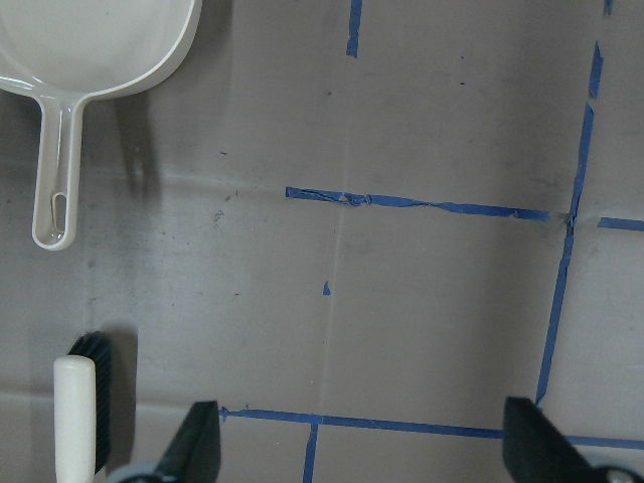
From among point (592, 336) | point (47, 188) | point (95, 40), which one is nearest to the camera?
point (47, 188)

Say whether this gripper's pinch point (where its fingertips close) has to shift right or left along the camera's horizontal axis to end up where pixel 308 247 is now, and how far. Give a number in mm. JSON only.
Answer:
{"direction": "left", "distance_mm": 28}

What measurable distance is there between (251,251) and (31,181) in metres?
0.228

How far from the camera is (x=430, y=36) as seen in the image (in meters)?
0.443

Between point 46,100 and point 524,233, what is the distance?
0.455m

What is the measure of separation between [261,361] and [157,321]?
115 millimetres

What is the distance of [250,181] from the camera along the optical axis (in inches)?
18.31

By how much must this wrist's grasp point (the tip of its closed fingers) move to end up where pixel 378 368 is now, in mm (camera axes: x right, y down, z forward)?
(46, 77, 334)

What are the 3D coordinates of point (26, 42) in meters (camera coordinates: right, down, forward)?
(-0.284, -0.190, 0.444)

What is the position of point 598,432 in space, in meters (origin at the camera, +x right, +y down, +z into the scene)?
(0.298, 0.208, 0.507)

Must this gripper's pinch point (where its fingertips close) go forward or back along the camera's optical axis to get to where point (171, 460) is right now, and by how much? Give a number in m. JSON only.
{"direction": "back", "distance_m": 0.048}

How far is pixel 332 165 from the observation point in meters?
0.463

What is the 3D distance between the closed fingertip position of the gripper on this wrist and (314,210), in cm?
32.3

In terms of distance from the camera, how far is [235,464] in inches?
20.08

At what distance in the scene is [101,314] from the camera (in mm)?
485

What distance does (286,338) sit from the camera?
0.489 meters

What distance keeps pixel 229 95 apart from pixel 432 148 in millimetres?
204

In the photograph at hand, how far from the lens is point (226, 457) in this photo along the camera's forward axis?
50.9cm

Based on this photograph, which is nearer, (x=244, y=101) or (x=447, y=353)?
(x=244, y=101)

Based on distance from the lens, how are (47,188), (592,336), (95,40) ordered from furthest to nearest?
(592,336), (95,40), (47,188)

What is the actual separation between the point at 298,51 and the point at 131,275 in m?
0.278

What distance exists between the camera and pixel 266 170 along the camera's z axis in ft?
1.521

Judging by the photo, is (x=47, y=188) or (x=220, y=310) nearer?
(x=47, y=188)

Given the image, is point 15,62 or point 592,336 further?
point 592,336

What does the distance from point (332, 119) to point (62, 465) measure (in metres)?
0.425

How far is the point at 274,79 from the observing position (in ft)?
1.480

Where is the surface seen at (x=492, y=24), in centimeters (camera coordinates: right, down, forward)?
(15.9, -20.5, 44.1)
